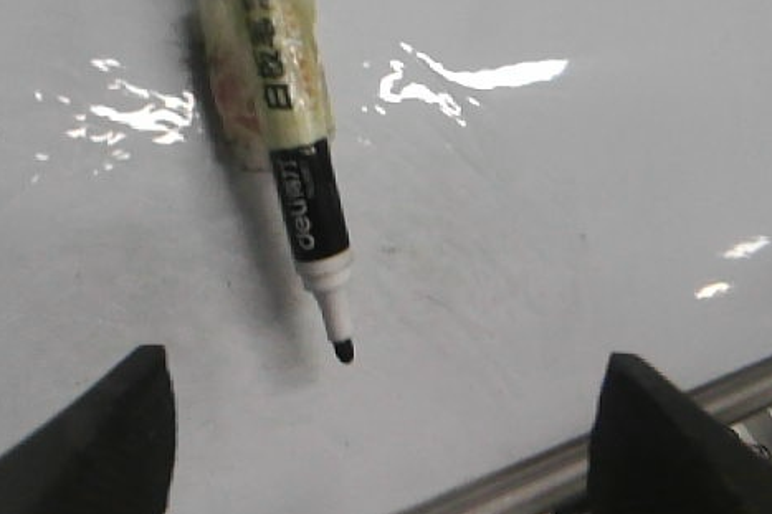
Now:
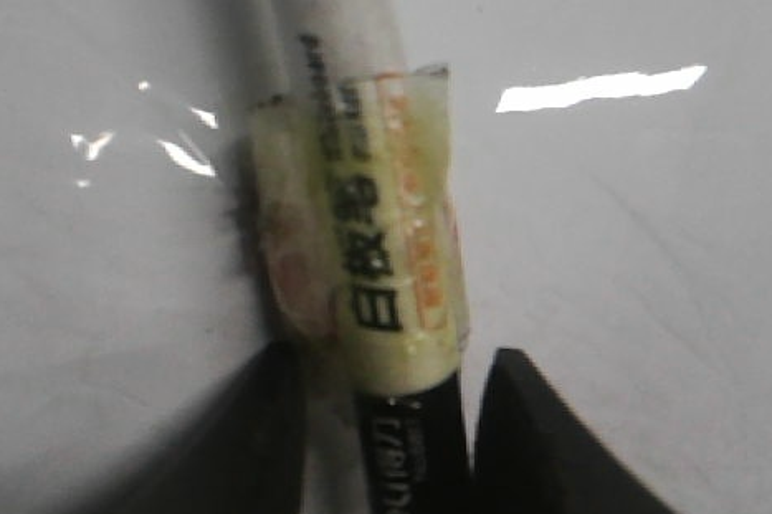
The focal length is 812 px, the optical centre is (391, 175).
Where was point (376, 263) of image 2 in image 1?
[276, 70]
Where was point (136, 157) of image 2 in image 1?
[128, 20]
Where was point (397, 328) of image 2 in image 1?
[290, 106]
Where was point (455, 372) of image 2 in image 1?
[325, 140]
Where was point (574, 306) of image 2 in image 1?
[401, 134]
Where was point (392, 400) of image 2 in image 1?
[291, 150]
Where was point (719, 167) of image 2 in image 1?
[492, 52]
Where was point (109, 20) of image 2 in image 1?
out of view
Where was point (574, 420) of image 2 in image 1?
on the gripper
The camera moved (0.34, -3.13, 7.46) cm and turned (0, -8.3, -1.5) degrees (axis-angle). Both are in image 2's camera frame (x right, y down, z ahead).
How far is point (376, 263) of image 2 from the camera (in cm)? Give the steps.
Match in image 1: (276, 70)
Lens distortion: small
With the camera's turn undone = (276, 70) rotated by (0, 8.3, 1.5) degrees = (397, 70)
Disparity in y = 70 - 263 = -193 px
Pixels from centre = 70 - 175 = -105 px
Depth = (focal length * move down - pixels from centre * move ahead) / disparity = (812 * (-3.13) - (-105) * 7.46) / (-193) = (-2541.56 - (-783.3)) / (-193) = -1758.26 / (-193) = 9.1 cm
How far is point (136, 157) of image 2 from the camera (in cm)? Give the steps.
Match in image 1: (128, 20)
Lens distortion: small
With the camera's turn undone = (128, 20) rotated by (0, 8.3, 1.5) degrees = (257, 20)
Disparity in y = 20 - 157 = -137 px
Pixels from centre = 20 - 175 = -155 px
Depth = (focal length * move down - pixels from centre * move ahead) / disparity = (812 * (-3.13) - (-155) * 7.46) / (-137) = (-2541.56 - (-1156.3)) / (-137) = -1385.26 / (-137) = 10.1 cm
